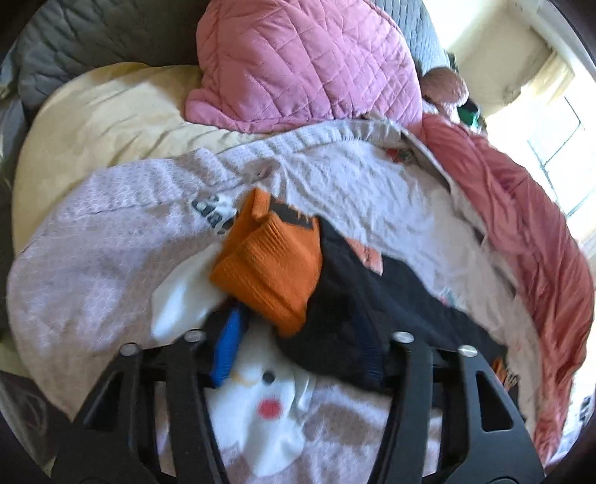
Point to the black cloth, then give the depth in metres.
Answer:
(335,317), 0.120 metres

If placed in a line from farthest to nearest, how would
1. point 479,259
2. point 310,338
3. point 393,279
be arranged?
point 479,259 → point 393,279 → point 310,338

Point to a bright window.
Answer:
(559, 142)

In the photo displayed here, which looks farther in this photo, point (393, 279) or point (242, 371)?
point (393, 279)

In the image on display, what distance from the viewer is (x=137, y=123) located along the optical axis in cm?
14.5

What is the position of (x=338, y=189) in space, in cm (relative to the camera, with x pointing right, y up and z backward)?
(4.3, 5.1, -23.9)

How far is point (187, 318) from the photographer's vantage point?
9.1cm

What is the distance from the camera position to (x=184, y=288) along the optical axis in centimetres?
9.5

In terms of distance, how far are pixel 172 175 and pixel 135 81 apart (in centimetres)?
18.6

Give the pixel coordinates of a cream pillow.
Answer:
(112, 123)

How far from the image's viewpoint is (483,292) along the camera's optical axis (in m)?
0.338

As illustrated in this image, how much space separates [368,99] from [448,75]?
0.773 metres

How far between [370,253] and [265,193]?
4.04 inches

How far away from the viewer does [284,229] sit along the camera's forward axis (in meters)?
0.113

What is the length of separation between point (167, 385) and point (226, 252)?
0.228 feet

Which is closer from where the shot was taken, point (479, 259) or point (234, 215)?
point (234, 215)

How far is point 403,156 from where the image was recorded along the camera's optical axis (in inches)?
16.03

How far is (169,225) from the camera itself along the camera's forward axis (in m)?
0.104

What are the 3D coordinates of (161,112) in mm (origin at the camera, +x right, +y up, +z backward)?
(-136, 124, -174)

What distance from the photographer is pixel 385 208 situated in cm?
28.0
